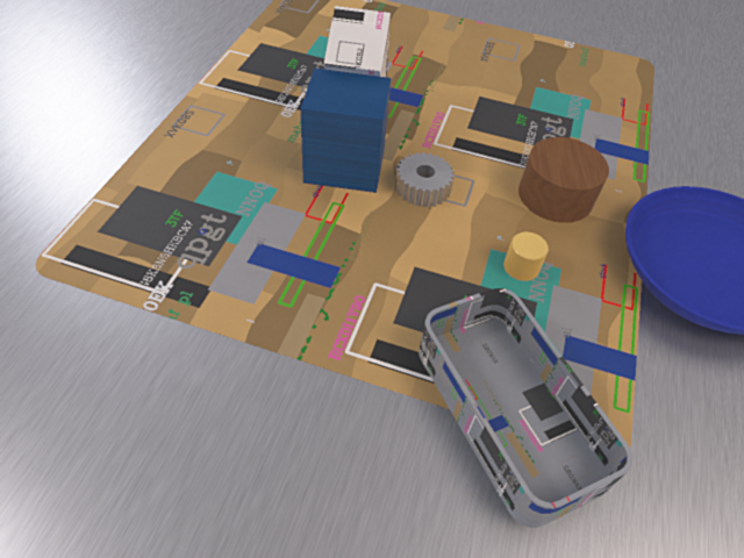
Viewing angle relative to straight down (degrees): 39
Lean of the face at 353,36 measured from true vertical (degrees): 66
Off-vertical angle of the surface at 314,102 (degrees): 90
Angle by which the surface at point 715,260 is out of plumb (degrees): 90
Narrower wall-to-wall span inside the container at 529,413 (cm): 5.7
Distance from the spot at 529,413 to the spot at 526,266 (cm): 10.0
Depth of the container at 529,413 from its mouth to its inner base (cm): 2.9
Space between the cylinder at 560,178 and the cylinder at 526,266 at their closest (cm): 4.2
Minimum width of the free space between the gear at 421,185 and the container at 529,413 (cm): 10.2
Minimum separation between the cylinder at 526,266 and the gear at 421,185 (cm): 6.6
